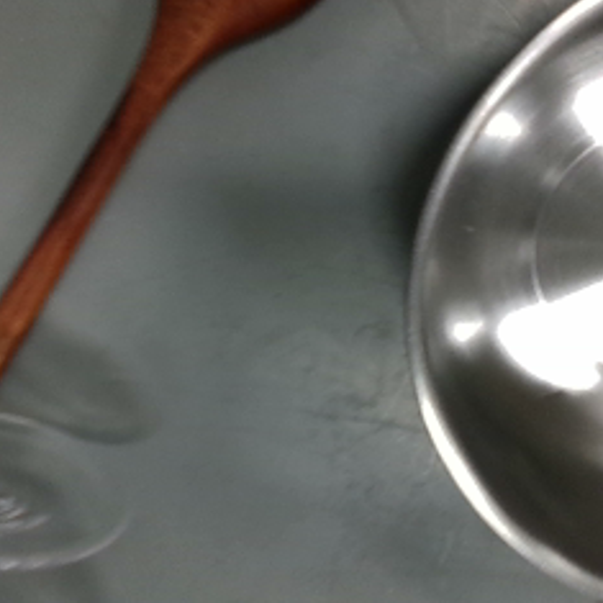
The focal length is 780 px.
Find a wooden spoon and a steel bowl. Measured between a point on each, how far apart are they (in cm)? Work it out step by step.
Wooden spoon: pixel (98, 193), depth ≈ 19.4 cm
Steel bowl: pixel (586, 283), depth ≈ 18.8 cm
Offset in the image plane ≈ 12.0 cm
Depth offset = 19.4 − 18.8 = 0.6 cm
Total distance = √(offset in the image plane² + depth offset²) = √(12.0² + 0.6²) = 12.0 cm
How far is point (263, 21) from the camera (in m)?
0.18
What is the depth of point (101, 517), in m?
0.22
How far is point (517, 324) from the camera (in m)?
0.19
